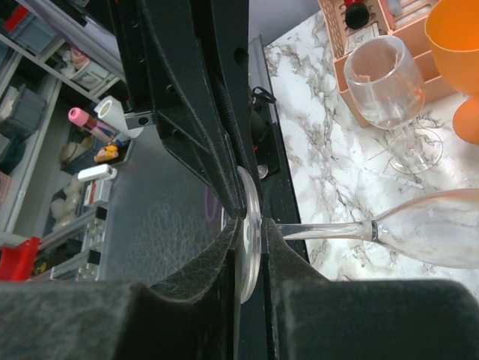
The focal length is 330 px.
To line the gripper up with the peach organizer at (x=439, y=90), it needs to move two hundred thirty-nine millimetres right.
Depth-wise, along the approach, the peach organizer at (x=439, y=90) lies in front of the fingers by two hundred ninety millimetres.
